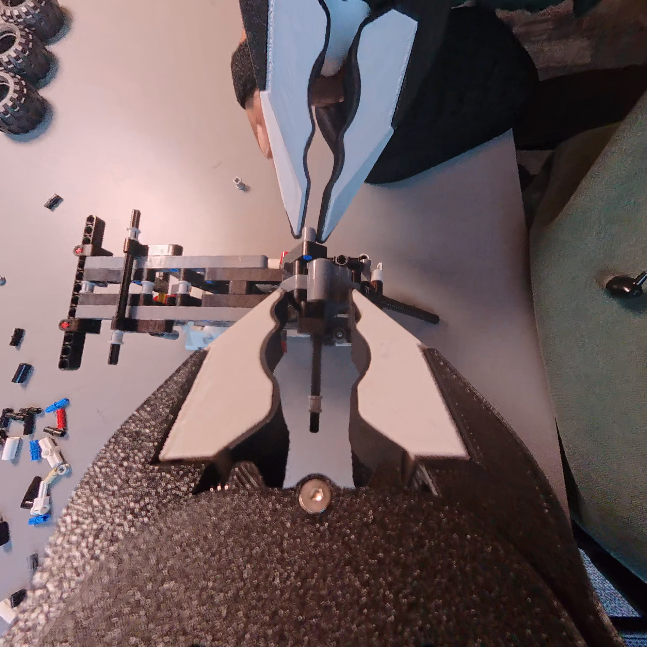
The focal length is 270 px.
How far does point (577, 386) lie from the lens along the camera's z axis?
179 mm

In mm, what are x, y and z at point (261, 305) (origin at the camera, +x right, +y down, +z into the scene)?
(-27, -8, 120)

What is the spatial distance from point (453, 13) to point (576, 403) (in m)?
0.337

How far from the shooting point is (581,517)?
0.613ft

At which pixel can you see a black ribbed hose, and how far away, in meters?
(410,309), 0.197 meters

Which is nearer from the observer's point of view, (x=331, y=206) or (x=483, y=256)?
(x=331, y=206)

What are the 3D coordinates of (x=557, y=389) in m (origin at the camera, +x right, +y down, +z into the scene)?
(0.161, 0.045, 0.190)

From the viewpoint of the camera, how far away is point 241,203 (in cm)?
25.0

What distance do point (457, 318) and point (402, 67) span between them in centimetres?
16.3

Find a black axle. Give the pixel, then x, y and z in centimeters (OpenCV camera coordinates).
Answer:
(315, 378), at (-0.4, 2.8, 14.0)

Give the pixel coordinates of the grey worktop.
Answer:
[438, 226]

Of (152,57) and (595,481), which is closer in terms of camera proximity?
(595,481)

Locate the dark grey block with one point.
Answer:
(323,280)

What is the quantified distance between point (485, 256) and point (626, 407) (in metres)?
0.131

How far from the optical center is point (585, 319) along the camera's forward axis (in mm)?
175

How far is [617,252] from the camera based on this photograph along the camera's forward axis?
16.0 cm

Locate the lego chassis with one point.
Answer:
(194, 289)

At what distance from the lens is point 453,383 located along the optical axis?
0.083 m

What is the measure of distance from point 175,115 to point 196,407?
0.322 metres

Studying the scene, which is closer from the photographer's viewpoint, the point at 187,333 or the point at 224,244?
the point at 187,333

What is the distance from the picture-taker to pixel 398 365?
8.9 centimetres

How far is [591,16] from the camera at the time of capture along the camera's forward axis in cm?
105.9
